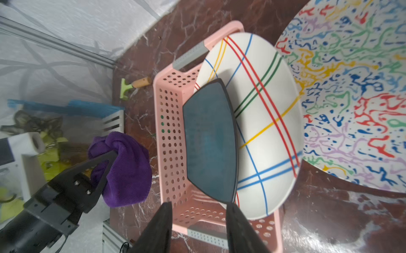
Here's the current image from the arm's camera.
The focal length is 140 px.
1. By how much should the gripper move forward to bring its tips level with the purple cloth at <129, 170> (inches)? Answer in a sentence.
The forward offset of the purple cloth at <129, 170> from the gripper's fingertips along the approach axis is 5.1 inches.
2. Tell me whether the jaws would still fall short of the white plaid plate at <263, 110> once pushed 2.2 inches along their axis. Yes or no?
yes
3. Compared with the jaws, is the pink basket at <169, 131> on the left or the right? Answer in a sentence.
The pink basket at <169, 131> is positioned to the gripper's left.
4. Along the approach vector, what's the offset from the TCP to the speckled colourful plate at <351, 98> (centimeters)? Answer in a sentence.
In the pointing direction, the distance still to close between the jaws and the speckled colourful plate at <351, 98> is 11.9 centimeters.
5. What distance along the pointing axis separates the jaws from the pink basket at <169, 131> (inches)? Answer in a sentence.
Along where the gripper points, the separation between its tips and the pink basket at <169, 131> is 8.6 inches.
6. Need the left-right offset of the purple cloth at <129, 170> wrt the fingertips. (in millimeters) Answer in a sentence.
For the fingers to line up with the purple cloth at <129, 170>, the hand should shift 128 millimeters to the left.
